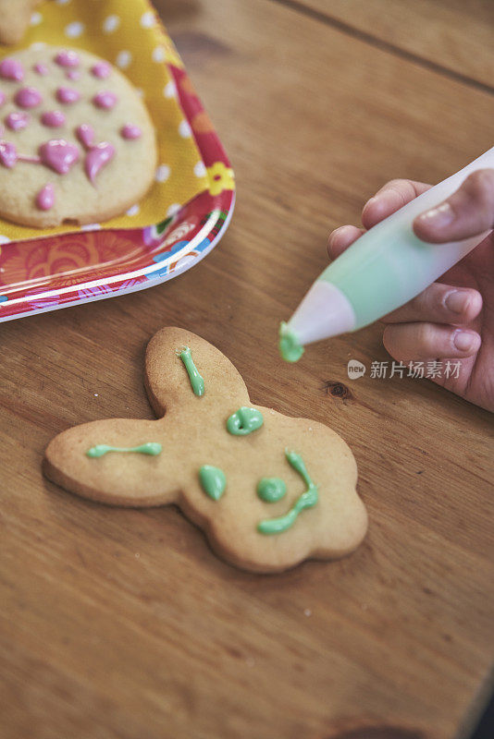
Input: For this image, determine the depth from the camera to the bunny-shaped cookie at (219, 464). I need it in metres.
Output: Around 0.291 metres
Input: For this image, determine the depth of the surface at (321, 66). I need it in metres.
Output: Around 0.427 metres
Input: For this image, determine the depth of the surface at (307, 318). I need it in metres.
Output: Around 0.273 metres
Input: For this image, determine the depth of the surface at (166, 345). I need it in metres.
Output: Around 0.317 metres
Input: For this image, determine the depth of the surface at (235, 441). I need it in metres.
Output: Around 0.297 metres
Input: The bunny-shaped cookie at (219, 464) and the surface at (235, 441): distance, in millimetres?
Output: Around 9 millimetres
